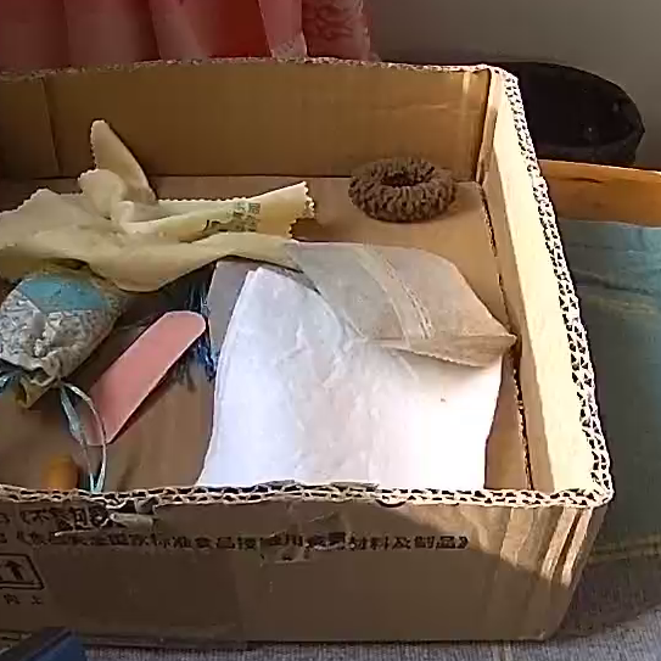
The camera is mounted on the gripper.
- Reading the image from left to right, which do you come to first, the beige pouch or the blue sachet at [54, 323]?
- the blue sachet
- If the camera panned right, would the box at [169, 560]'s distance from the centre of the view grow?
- yes
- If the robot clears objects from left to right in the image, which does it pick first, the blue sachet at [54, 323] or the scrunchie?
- the blue sachet
